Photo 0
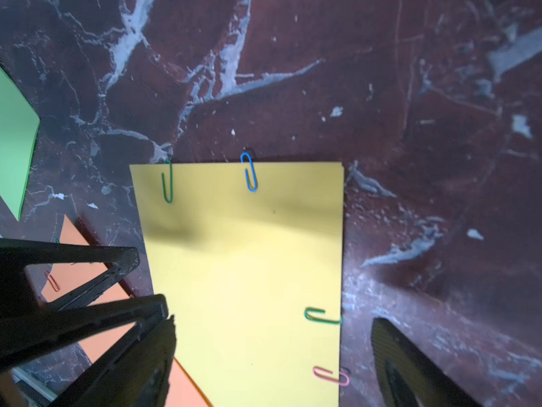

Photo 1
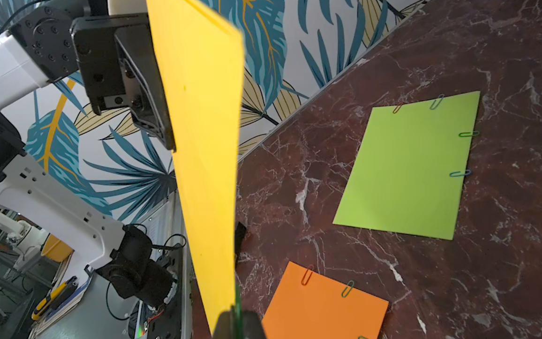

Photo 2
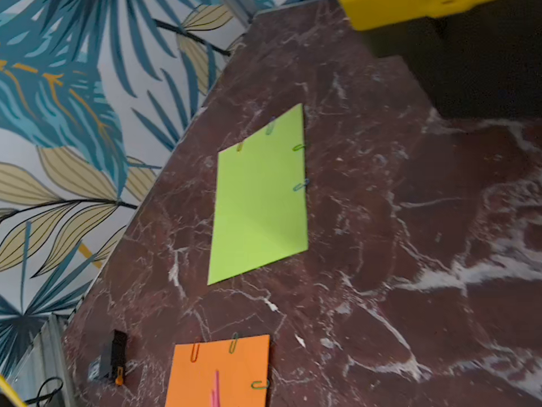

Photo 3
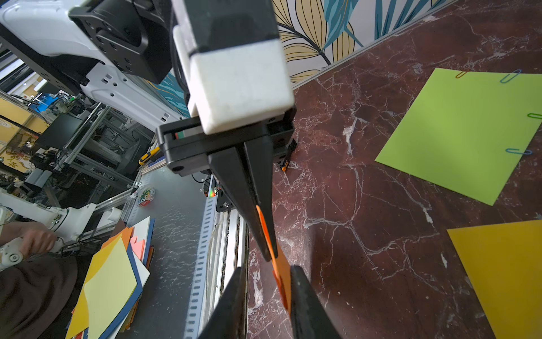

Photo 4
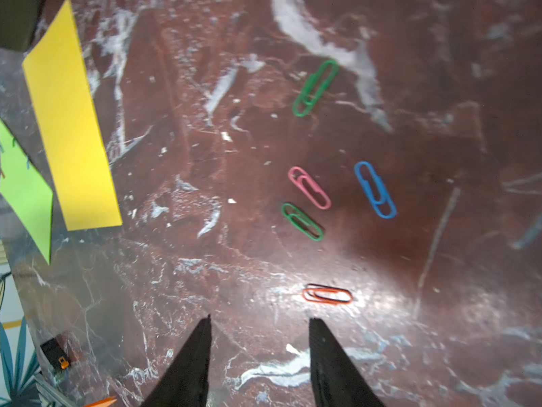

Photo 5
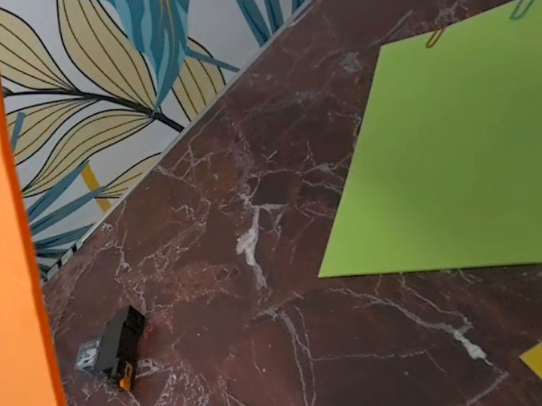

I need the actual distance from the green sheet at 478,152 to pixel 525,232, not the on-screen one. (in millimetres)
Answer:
71 millimeters
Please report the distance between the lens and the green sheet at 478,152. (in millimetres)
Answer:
413 millimeters
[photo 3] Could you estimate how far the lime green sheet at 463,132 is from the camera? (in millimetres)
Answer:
292 millimeters
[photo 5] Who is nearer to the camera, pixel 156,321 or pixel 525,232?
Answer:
pixel 525,232
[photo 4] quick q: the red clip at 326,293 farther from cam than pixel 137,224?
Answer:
nope
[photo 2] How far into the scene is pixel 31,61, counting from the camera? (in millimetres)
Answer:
625 millimeters
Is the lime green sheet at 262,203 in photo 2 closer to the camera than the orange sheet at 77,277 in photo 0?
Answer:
nope
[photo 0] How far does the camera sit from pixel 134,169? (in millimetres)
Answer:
170 millimeters
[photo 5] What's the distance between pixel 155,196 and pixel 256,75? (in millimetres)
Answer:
162 millimeters
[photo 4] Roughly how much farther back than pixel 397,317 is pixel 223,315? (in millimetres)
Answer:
62 millimeters
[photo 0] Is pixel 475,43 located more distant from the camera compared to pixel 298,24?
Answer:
nope
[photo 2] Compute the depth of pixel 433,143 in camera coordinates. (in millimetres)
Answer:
375 millimeters
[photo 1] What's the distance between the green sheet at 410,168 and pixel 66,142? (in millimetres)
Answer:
732 millimeters
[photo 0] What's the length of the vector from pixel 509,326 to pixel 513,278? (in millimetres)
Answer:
21 millimeters
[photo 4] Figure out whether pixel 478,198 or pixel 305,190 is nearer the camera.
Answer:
pixel 478,198
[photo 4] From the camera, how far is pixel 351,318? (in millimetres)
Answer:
131 millimeters
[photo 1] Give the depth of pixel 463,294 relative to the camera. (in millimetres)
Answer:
329 millimeters
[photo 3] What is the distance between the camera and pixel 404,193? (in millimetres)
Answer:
295 millimeters
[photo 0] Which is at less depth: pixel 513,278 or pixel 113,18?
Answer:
pixel 513,278
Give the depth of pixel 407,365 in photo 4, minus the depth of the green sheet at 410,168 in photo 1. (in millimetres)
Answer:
-326 millimeters
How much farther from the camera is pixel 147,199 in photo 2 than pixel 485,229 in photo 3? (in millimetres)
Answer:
476 millimeters
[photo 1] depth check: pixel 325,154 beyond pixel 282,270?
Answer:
yep
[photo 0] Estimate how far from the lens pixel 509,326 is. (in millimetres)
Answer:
96 millimeters
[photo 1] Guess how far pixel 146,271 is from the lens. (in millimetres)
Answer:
533 millimeters
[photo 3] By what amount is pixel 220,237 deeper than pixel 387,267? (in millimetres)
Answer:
171 millimeters
